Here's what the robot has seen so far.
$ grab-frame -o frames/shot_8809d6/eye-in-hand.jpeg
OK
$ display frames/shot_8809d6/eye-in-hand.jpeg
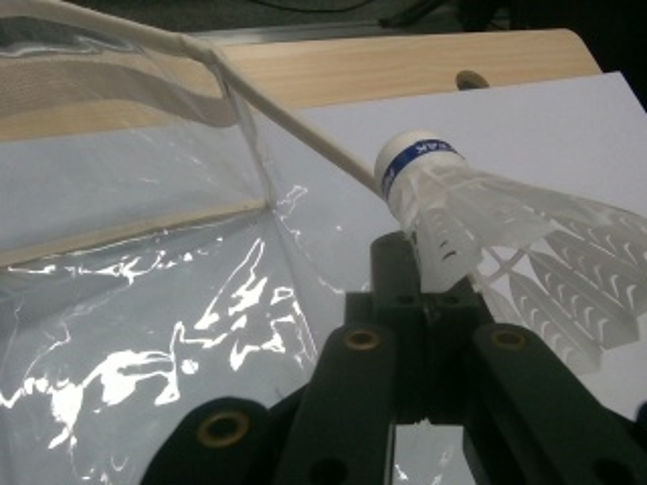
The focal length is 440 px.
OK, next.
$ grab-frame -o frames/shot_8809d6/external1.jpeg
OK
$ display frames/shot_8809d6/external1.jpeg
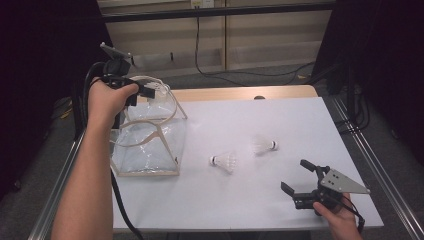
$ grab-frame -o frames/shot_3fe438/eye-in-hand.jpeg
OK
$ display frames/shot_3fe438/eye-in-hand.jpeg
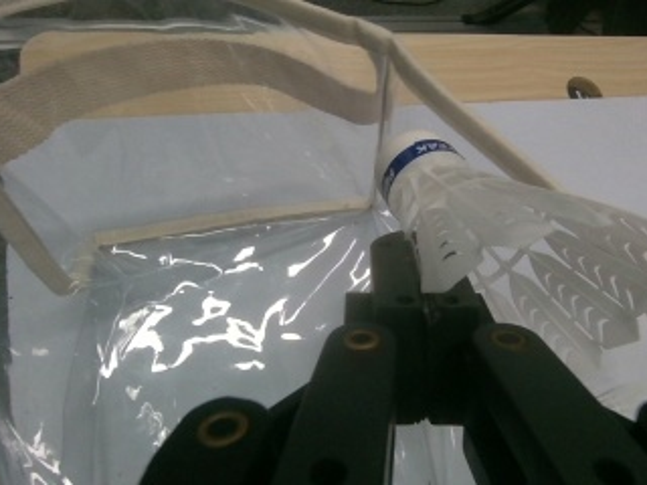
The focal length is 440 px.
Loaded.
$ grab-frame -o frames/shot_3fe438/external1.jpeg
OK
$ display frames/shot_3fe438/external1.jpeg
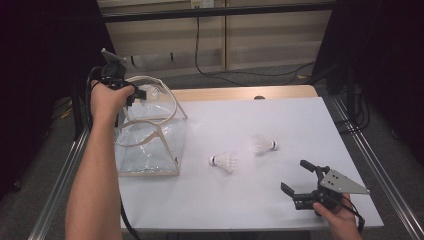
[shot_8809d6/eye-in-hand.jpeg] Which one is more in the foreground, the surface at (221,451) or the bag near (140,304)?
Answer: The surface at (221,451)
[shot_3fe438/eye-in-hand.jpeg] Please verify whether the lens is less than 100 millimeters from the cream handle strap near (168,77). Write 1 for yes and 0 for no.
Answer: 0
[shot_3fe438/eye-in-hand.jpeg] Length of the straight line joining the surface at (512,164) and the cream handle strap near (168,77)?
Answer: 158 millimeters
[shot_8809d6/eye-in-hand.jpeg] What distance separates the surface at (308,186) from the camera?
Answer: 404 millimeters
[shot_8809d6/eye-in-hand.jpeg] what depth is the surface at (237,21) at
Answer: 1387 millimeters
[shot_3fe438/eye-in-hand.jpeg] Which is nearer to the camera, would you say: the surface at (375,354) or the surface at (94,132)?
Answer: The surface at (375,354)
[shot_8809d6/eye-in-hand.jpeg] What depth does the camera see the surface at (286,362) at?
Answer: 342 millimeters
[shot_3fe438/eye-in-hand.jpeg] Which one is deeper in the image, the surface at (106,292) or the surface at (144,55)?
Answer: The surface at (106,292)
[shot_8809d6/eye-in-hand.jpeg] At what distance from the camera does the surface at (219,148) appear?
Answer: 396 millimeters
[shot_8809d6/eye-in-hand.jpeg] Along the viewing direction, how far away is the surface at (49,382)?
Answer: 307 millimeters
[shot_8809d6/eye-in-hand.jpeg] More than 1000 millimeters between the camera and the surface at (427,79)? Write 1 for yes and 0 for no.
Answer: 0
